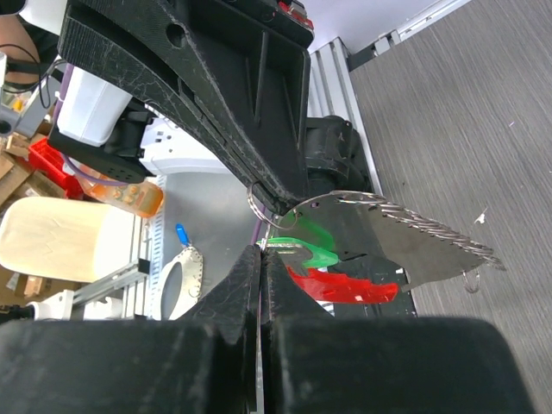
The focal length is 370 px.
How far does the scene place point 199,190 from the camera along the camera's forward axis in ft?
2.489

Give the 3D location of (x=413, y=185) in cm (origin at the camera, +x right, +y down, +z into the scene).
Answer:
(17.9, -2.8, 49.0)

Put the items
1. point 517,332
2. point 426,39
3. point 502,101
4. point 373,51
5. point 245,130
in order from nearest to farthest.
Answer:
1. point 245,130
2. point 517,332
3. point 502,101
4. point 426,39
5. point 373,51

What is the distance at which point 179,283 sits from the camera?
2.260 ft

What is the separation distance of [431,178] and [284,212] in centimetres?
38.4

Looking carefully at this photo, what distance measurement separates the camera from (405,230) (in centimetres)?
16.5

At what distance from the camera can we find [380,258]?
18.7 centimetres

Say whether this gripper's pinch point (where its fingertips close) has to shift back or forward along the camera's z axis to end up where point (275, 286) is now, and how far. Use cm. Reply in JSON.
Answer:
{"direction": "back", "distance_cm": 4.9}

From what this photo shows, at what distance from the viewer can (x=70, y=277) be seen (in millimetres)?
1565

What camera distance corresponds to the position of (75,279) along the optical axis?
1576 millimetres

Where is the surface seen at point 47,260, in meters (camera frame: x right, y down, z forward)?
(-0.959, 0.222, 1.531)

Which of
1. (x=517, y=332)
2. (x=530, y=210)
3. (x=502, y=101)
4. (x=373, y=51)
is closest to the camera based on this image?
(x=517, y=332)

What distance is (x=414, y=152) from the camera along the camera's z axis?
50.6 cm

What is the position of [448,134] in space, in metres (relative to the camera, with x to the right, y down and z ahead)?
(0.223, -0.095, 0.488)

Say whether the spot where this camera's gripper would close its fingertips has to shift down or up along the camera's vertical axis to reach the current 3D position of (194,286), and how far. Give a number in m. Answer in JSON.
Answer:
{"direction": "down", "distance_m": 0.121}

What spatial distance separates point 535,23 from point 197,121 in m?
0.515

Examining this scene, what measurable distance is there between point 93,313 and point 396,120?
75.5cm

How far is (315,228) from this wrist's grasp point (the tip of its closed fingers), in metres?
0.026

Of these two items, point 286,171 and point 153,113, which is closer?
point 286,171

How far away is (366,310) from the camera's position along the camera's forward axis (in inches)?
18.35

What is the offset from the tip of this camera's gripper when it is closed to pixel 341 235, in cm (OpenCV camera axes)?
(3.4, -0.7, 1.3)

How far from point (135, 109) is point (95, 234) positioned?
1422 mm

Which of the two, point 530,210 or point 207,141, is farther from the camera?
point 530,210

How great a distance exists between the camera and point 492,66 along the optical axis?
48.5cm

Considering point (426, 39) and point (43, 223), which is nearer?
point (426, 39)

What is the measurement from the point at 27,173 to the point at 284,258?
292.3cm

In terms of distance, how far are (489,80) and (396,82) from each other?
0.129 meters
